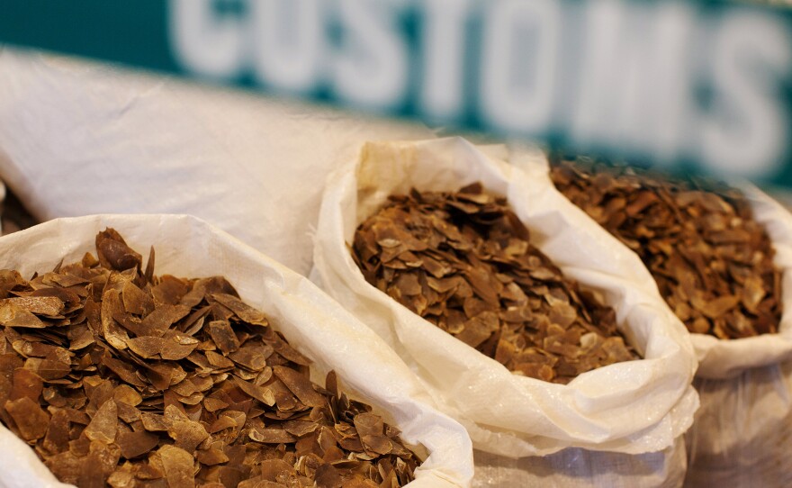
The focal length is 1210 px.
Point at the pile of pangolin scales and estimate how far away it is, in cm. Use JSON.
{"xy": [487, 284], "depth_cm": 132.5}
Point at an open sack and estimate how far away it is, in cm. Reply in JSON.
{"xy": [480, 378], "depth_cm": 119.7}
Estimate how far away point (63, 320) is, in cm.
110.9
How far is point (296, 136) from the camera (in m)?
1.406
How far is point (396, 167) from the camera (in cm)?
143.8
